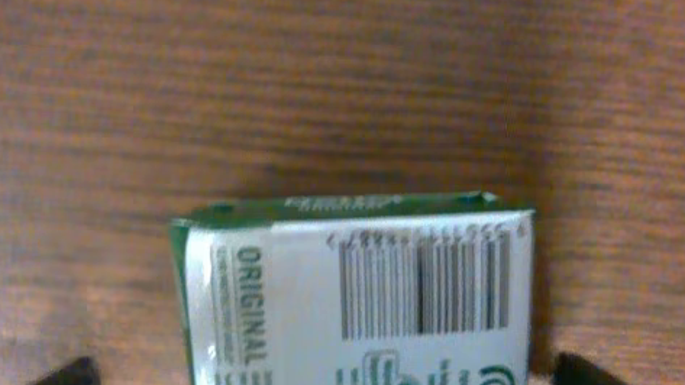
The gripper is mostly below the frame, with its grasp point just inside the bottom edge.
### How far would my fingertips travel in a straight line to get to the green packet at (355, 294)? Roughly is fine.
3 cm

